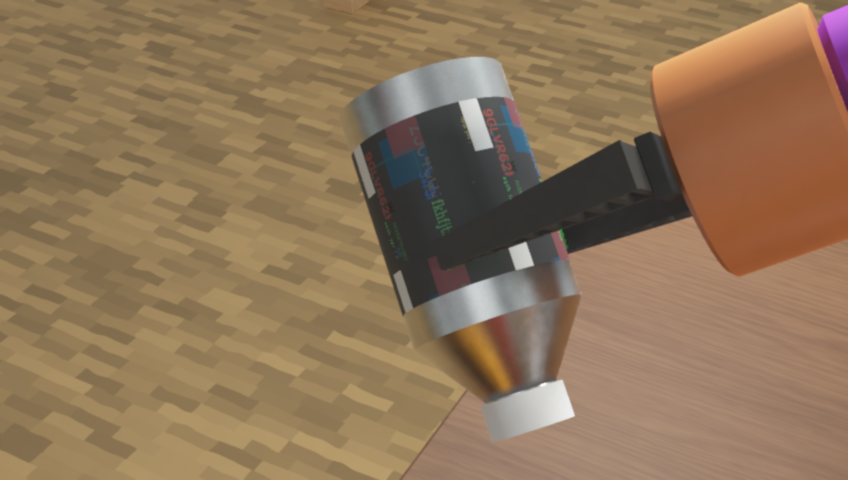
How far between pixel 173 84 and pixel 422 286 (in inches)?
70.40

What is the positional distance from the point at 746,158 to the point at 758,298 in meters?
0.282

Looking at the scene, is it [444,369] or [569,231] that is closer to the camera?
[444,369]

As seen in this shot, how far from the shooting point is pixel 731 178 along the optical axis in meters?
0.345

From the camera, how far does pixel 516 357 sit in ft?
1.278

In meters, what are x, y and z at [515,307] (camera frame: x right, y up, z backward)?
(0.030, -0.022, -0.382)

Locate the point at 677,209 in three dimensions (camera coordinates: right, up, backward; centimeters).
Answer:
(9.1, 1.1, -42.0)

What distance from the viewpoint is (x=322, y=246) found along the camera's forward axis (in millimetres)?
1712

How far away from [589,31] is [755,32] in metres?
1.965

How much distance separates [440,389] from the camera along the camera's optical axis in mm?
1473

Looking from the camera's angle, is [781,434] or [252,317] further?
[252,317]

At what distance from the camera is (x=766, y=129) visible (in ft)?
1.113

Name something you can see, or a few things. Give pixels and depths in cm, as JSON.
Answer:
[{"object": "bottle", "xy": [435, 185], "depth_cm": 39.0}]

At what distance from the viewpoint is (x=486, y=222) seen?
14.42 inches

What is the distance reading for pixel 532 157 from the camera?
1.351 feet

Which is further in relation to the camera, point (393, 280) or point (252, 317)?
point (252, 317)

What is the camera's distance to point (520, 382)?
0.394 metres

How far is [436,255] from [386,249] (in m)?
0.030
